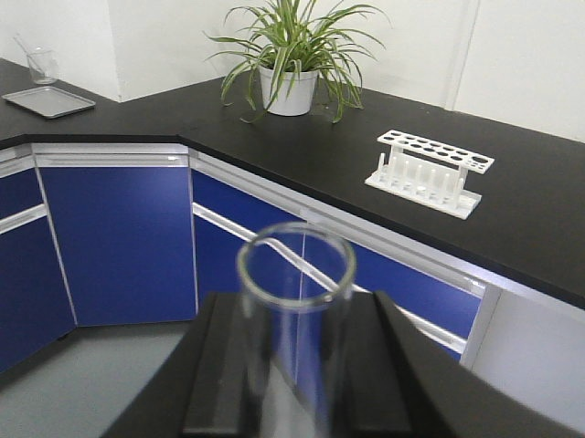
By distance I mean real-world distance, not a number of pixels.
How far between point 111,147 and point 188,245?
0.37 m

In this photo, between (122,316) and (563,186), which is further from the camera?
(122,316)

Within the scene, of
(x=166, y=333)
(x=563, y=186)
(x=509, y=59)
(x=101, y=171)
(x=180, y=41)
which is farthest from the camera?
(x=166, y=333)

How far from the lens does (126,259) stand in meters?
1.36

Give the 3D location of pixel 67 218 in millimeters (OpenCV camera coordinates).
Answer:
(-623, 38, 1260)

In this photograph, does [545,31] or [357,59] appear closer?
[545,31]

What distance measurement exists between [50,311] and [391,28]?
4.511 ft

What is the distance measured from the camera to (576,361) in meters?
0.90

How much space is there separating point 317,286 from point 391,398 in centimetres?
3.8

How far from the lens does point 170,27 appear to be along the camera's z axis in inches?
53.78

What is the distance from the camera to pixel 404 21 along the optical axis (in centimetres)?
143.3

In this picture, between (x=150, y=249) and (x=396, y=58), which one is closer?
(x=150, y=249)

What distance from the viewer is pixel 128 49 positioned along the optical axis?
1.28 metres

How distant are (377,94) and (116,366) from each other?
123.2 cm

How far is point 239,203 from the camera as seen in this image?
3.814 ft

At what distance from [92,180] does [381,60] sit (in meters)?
0.98

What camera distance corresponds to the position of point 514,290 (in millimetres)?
771

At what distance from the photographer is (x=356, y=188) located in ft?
3.13

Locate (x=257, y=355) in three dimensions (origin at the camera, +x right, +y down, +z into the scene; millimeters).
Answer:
(-7, 31, 93)

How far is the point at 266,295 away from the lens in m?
0.09

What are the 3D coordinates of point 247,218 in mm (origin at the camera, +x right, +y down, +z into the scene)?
(-116, 36, 1165)

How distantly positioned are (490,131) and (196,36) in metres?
0.94

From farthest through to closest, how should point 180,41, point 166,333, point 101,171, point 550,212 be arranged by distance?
1. point 166,333
2. point 180,41
3. point 101,171
4. point 550,212
